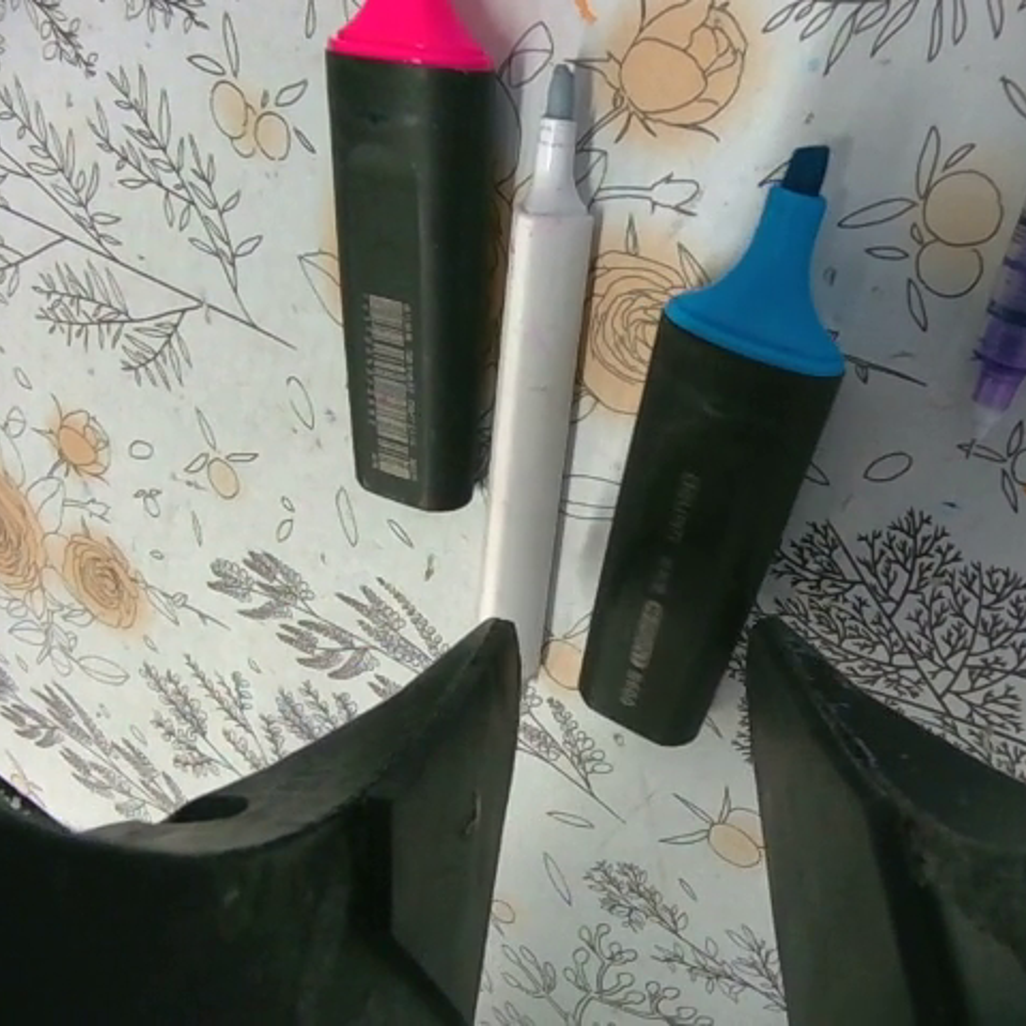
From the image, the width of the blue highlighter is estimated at 2.6 cm.
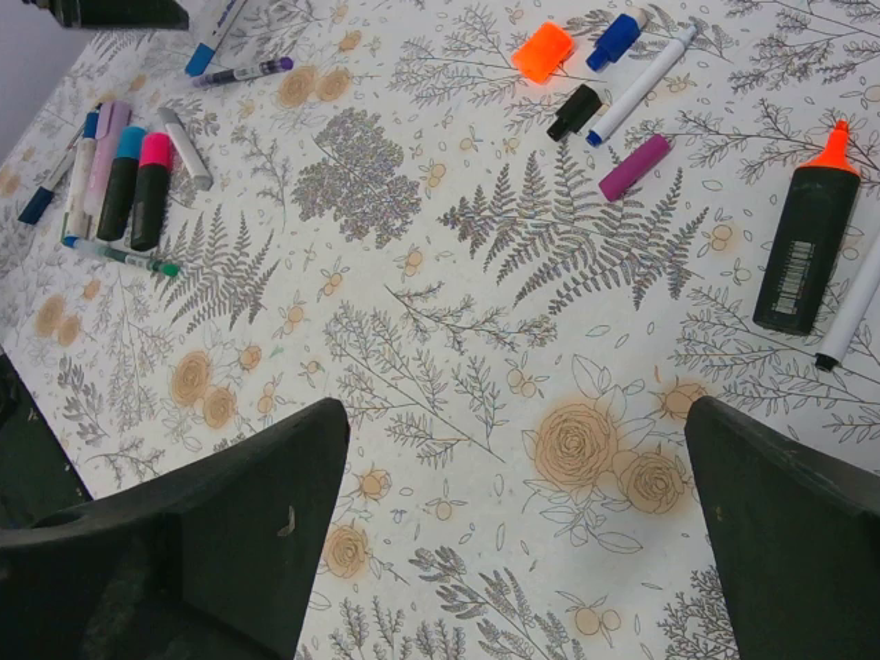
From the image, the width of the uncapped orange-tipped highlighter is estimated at 2.7 cm.
